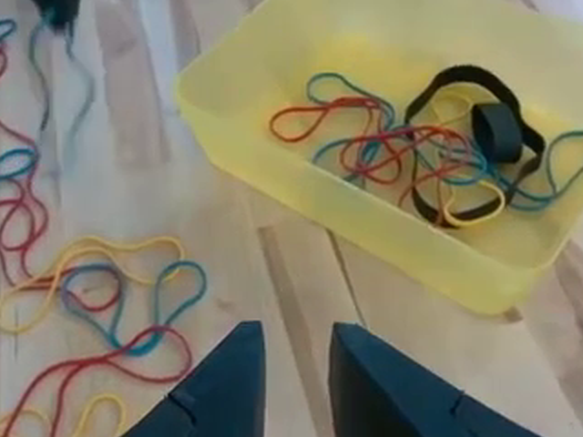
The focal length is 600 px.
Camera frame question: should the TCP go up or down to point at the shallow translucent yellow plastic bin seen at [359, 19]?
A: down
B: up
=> B
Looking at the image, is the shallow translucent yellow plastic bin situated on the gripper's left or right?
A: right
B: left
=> A
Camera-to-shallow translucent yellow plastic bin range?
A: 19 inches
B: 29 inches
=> A
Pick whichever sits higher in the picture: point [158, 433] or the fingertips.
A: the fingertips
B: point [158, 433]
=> A
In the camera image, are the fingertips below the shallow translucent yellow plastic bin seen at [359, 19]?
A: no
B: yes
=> B
